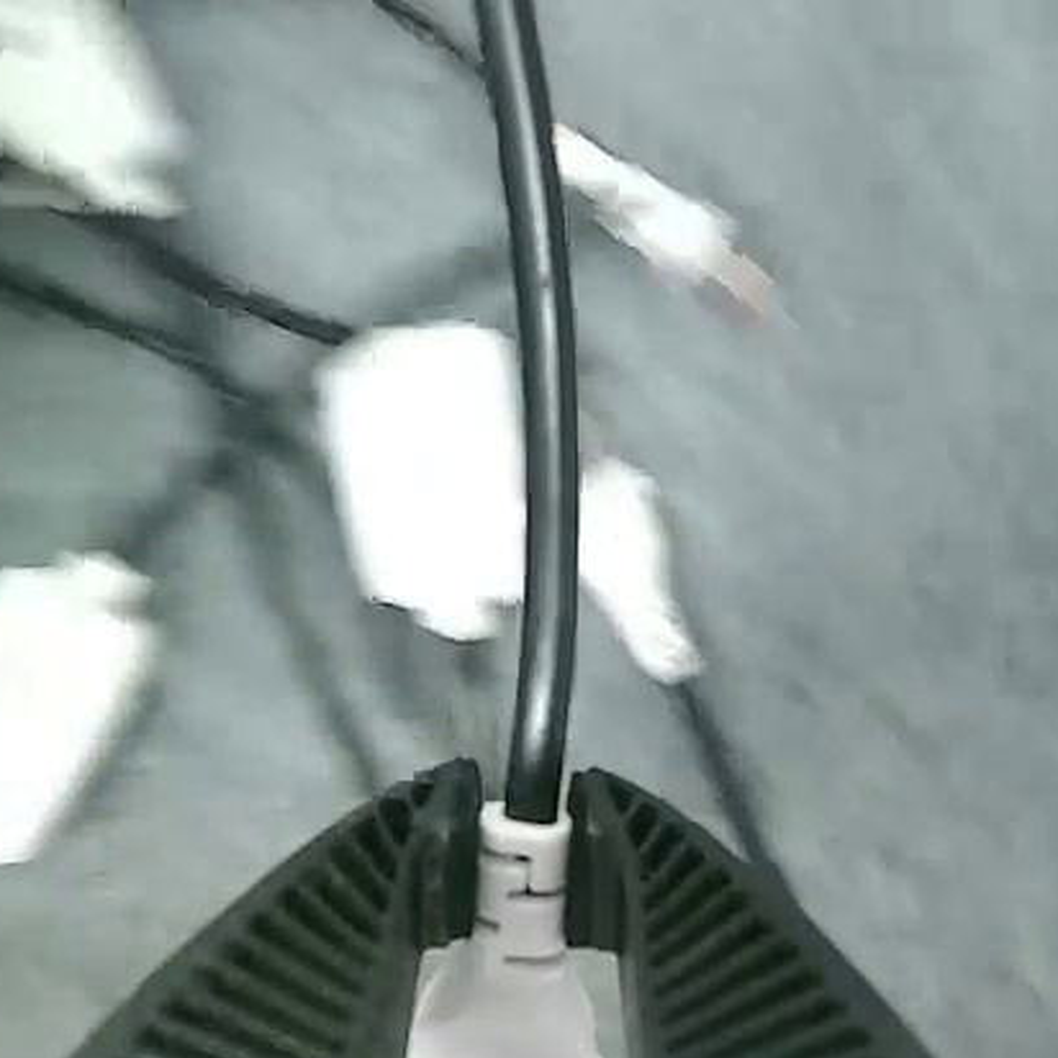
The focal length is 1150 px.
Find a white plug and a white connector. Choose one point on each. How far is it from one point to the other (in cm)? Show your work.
White plug: pixel (8, 712), depth ≈ 20.5 cm
White connector: pixel (689, 237), depth ≈ 21.1 cm
Difference in the image plane ≈ 14.8 cm
Depth difference = 21.1 - 20.5 = 0.6 cm
Total distance = √(difference in the image plane² + depth difference²) = √(14.8² + 0.6²) = 14.8 cm
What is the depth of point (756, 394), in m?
0.237
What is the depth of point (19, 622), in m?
0.206
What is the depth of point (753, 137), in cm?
23.3
